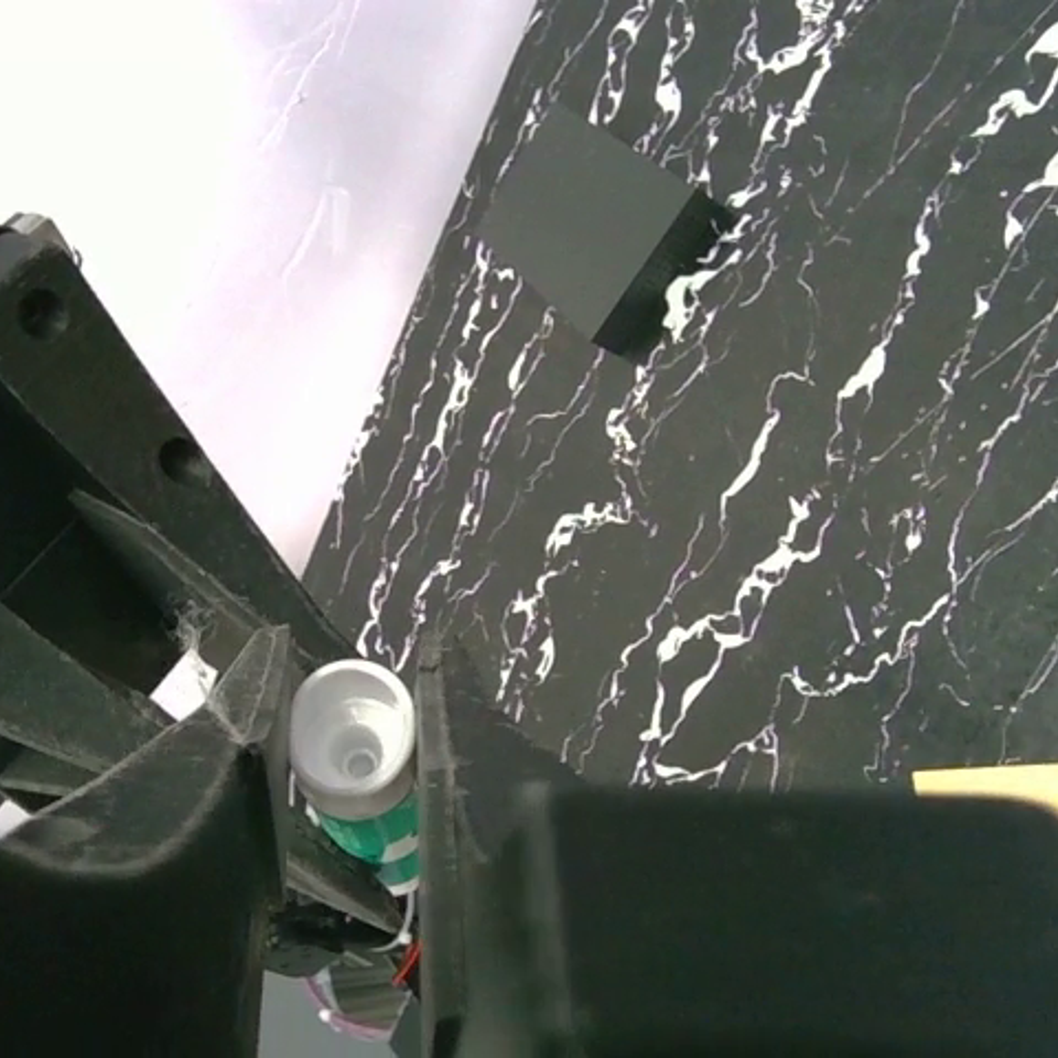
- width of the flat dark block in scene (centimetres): 9.9
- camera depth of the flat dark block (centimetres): 56.6
